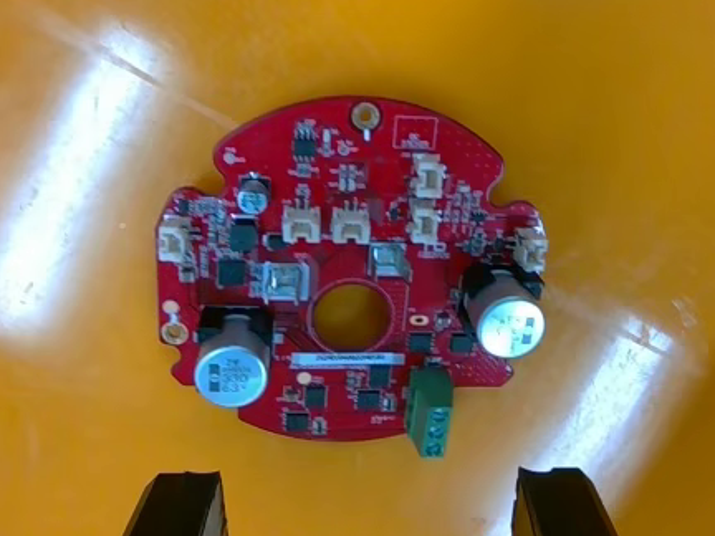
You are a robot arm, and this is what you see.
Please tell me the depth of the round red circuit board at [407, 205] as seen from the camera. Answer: The round red circuit board at [407, 205] sits about 15.1 centimeters away.
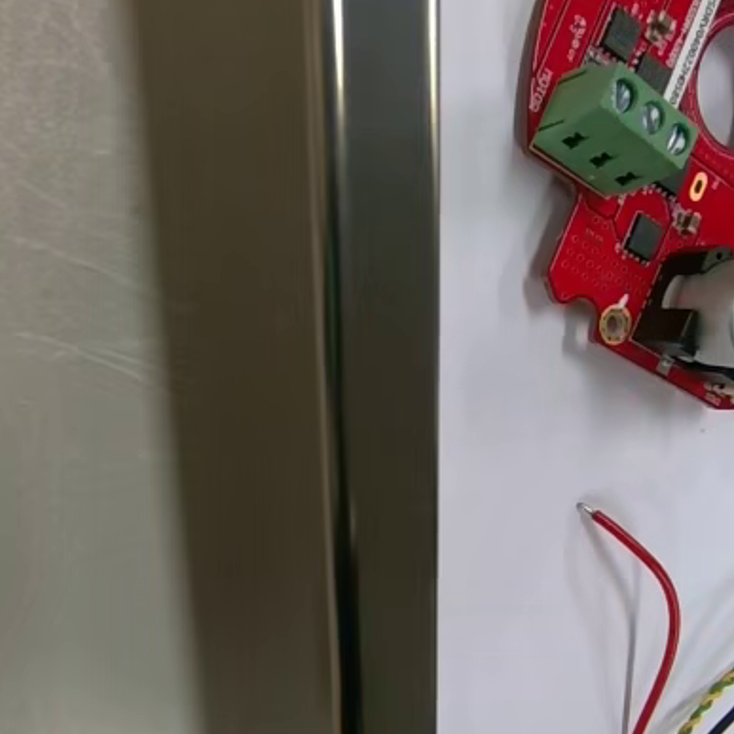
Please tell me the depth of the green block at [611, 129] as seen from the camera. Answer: The green block at [611, 129] sits about 10.2 centimeters away.
